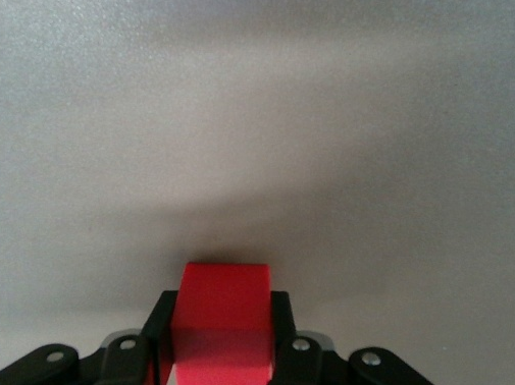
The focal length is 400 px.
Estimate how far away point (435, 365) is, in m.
0.178
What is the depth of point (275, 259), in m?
0.158
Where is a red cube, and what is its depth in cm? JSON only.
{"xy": [221, 327], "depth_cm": 13.3}
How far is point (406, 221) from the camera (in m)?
0.148
